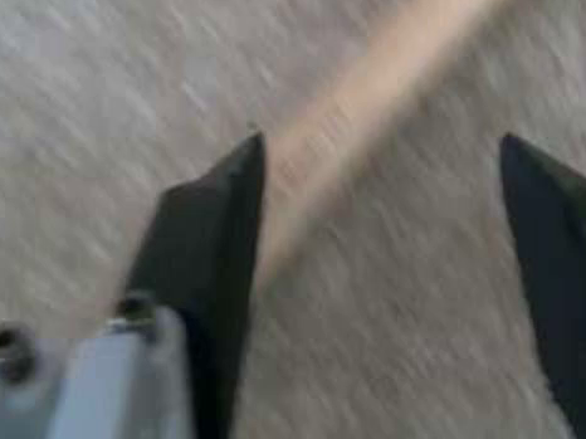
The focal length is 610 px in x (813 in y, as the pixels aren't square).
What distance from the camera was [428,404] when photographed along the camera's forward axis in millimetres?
130

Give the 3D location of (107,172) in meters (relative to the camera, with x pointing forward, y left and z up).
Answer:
(0.141, 0.042, 0.008)

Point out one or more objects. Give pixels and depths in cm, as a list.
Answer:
- wooden stick [450, 6]: 13.5 cm

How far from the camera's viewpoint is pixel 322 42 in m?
0.14

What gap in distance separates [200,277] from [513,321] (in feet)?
0.26

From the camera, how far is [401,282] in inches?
5.30

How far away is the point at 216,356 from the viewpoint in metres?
0.08

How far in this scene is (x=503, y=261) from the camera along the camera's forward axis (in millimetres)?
135

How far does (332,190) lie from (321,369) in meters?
0.03

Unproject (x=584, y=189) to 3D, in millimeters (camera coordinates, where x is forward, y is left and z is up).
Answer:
(94, -47, 4)

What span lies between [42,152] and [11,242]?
0.02 m

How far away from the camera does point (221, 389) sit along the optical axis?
0.09 m

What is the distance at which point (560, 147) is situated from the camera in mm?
138

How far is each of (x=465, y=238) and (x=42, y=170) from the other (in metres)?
0.10

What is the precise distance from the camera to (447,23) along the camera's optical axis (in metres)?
0.14
